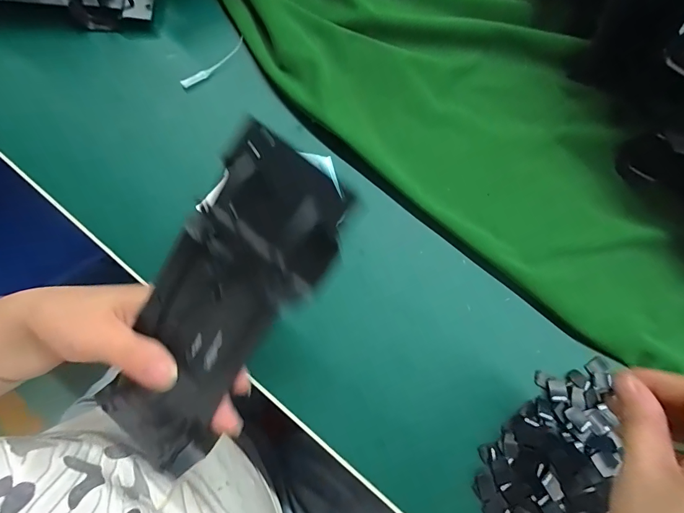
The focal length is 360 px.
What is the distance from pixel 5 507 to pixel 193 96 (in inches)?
12.20

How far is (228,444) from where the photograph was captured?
34.6 centimetres

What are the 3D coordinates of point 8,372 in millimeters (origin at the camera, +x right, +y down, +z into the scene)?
(-213, 74, 231)

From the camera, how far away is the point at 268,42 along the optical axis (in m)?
0.315

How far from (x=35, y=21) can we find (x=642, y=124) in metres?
0.534

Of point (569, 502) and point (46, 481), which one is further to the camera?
point (569, 502)

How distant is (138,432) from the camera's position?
0.202 meters

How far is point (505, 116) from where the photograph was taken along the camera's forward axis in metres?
0.320

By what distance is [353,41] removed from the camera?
1.034 ft

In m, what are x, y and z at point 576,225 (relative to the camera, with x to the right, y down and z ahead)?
(0.190, -0.025, 0.292)

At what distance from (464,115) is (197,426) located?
312mm

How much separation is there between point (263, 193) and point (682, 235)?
32.4 cm

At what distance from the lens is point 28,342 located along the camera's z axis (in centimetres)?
21.3

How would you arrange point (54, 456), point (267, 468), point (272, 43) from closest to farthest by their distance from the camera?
point (54, 456) → point (272, 43) → point (267, 468)

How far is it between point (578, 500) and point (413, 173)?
0.254 meters

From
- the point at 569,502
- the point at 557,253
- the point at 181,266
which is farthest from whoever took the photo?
the point at 557,253

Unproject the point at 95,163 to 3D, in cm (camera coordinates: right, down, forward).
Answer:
(-25.1, -9.5, 36.8)

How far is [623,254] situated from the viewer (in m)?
0.281

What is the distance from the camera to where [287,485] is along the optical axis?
38.8 cm

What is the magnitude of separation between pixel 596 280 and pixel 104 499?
360mm

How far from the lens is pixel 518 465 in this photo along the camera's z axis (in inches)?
9.56

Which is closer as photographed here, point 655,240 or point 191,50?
point 655,240

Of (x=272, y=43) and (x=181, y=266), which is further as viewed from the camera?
(x=272, y=43)
